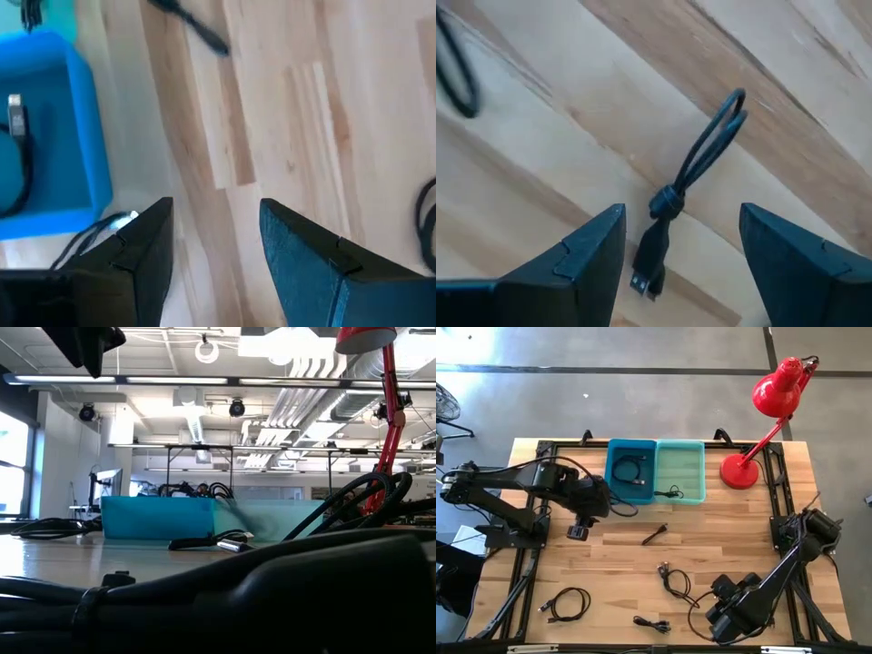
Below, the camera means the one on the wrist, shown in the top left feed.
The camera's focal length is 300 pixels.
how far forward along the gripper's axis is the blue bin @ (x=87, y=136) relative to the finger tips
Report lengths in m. 0.173 metres forward.
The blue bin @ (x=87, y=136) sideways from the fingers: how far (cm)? Around 11.1 centimetres left.
